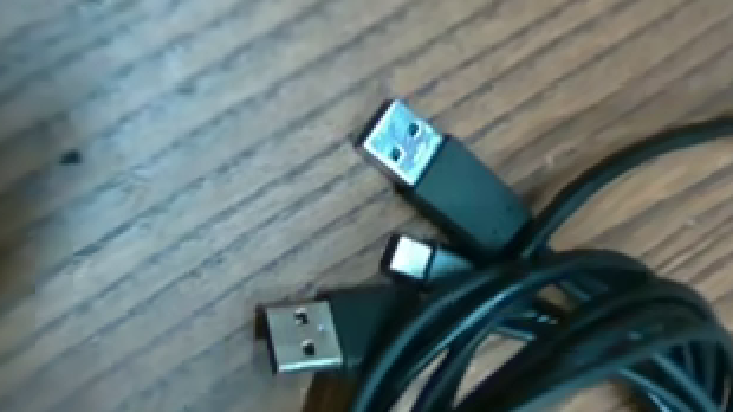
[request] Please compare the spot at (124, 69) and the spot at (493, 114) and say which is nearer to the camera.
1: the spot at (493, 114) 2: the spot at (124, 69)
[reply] 2
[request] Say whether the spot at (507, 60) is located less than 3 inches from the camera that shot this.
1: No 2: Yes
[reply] 1
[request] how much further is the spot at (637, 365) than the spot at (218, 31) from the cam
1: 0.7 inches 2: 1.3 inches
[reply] 2
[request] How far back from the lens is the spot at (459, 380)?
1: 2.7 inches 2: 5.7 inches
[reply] 2
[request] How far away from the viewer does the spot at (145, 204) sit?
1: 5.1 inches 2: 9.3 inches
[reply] 1
